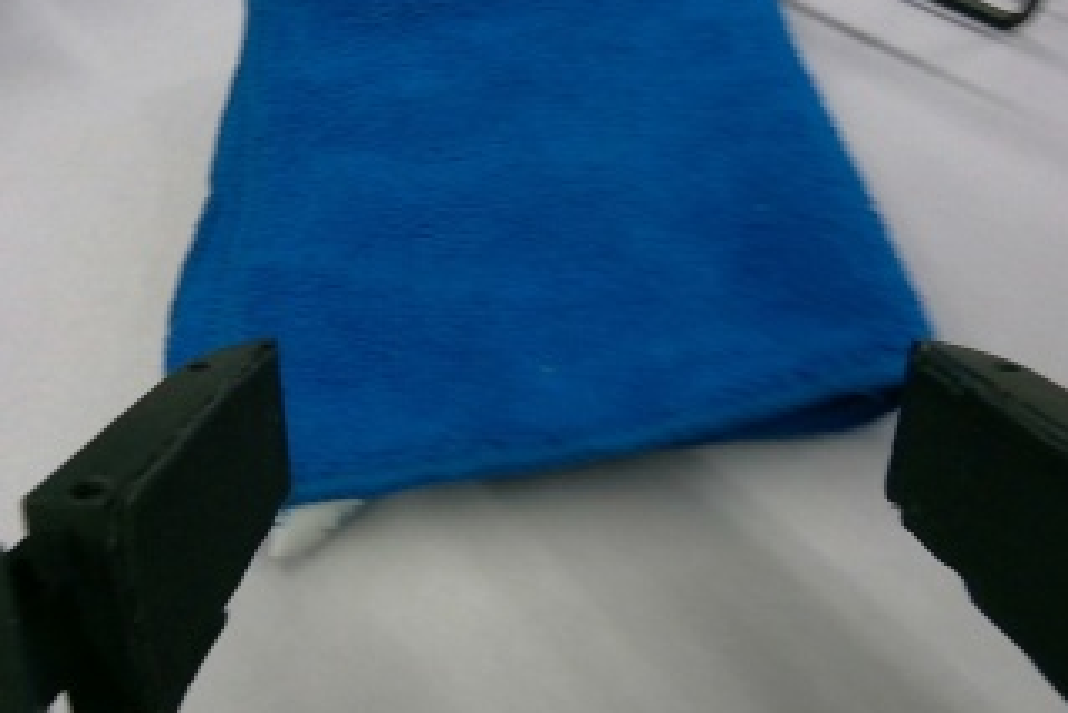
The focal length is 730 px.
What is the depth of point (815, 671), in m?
0.12
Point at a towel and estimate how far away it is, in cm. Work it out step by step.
Location: (544, 235)
Opposite edges: (191, 246), (861, 185)
Size in pixels = sqrt((861 - 191)^2 + (246 - 185)^2) = 673 px
True size: about 15.5 cm
Depth = focal length * true size / size in pixels = 730 * 15.5 / 673 = 16.8 cm
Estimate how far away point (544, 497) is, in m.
0.14
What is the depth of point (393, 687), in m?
0.13
